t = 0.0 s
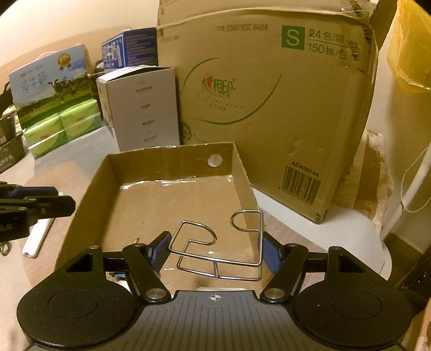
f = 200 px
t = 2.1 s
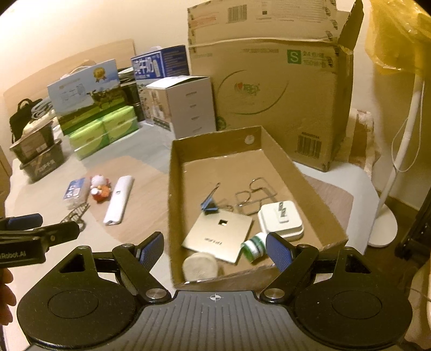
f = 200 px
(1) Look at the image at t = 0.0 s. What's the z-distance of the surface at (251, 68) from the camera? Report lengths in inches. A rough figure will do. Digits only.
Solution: 9
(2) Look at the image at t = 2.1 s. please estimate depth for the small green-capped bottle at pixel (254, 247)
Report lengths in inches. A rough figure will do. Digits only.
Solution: 10
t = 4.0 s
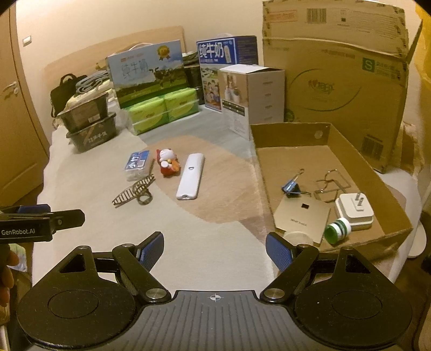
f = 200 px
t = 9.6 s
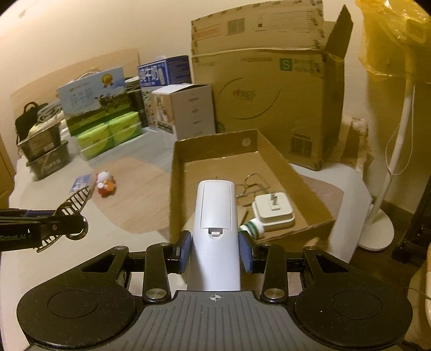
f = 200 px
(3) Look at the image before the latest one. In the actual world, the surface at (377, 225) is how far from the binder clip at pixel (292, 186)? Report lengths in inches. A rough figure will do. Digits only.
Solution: 7
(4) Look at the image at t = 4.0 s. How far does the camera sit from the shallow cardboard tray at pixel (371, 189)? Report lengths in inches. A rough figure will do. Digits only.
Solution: 11
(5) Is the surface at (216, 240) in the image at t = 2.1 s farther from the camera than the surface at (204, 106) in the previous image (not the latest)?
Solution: No
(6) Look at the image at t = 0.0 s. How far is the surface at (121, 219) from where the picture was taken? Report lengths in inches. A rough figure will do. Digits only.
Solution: 11
